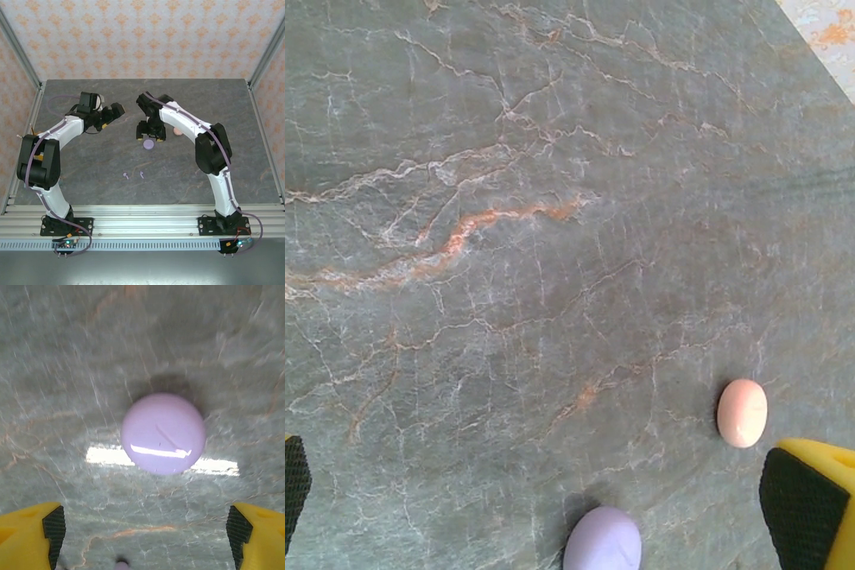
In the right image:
Query: What's the distance to the round pink case at (742, 412) from the camera position (millimeters)? Number only.
Result: 341
Query: What's the distance to the spot at pixel (619, 518) from the camera position (millimeters)? Number only.
Result: 249
Query: What's the distance to the purple case at (603, 540) from the camera position (millimeters)? Number only.
Result: 238
Query: What's the distance to the spot at pixel (422, 441) from the camera position (millimeters)? Number only.
Result: 186
Query: What's the distance to the spot at pixel (705, 339) from the camera position (millimeters)? Number only.
Result: 340
Query: What's the distance to the spot at pixel (624, 439) from the camera position (millimeters)? Number only.
Result: 277
Query: How far would I have to move to get from the spot at pixel (422, 441) to the purple case at (603, 540) in a straight line (millimeters)? Number only.
Result: 114
